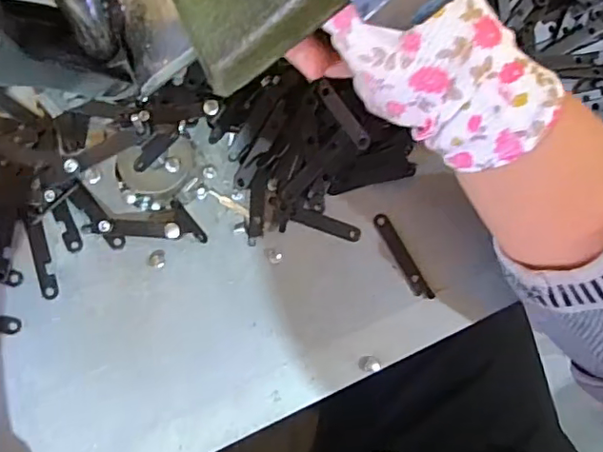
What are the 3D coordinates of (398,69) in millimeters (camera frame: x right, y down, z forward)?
(38, -61, 223)

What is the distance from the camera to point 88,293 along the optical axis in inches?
11.67

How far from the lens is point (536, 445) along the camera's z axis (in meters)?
0.44

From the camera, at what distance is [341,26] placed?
0.22 meters

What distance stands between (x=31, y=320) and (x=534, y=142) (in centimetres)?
25.7

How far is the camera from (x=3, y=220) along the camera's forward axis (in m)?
0.29

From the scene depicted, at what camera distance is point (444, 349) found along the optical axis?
46.3 cm

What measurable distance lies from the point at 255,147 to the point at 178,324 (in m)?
0.10

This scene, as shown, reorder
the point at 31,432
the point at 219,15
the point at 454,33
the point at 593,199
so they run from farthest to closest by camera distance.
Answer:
the point at 31,432 > the point at 593,199 > the point at 454,33 > the point at 219,15

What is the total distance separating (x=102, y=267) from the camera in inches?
11.76

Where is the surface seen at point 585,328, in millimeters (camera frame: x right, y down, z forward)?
(135, 49, 275)

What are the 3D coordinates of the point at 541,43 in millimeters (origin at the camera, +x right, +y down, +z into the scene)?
(143, -109, 342)

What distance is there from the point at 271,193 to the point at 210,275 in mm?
57

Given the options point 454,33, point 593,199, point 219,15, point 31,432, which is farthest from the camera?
point 31,432

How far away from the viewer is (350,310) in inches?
12.21

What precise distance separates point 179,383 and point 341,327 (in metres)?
0.09

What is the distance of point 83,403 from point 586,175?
265 millimetres

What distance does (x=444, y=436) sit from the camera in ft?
1.48

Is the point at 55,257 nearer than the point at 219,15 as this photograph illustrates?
No

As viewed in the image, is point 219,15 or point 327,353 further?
point 327,353

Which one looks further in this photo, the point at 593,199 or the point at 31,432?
the point at 31,432

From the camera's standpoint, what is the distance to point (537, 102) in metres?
0.23

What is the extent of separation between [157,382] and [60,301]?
67 millimetres
